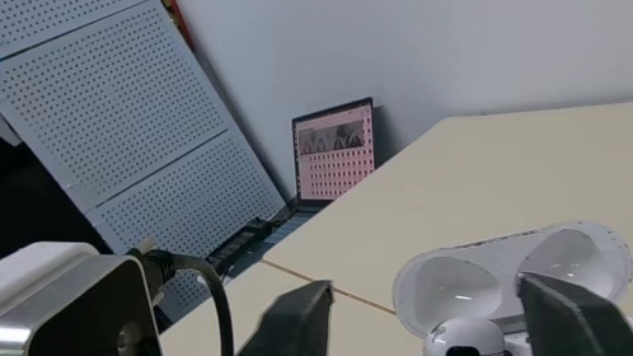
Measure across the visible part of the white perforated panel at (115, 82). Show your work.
Real size ≈ 43.9 cm
Endpoints: (23, 140), (182, 41)
Size in the image = √((182 − 23)² + (140 − 41)²) = 187 px
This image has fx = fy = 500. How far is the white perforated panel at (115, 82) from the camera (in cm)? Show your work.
Depth = focal length × real size / size in the image = 500 × 43.9 / 187 = 117.4 cm
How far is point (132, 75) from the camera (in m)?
1.206
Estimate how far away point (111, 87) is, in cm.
118.4
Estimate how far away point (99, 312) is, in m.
0.113
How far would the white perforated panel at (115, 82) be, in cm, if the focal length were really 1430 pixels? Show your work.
Depth = focal length × real size / size in the image = 1430 × 43.9 / 187 = 335.7 cm
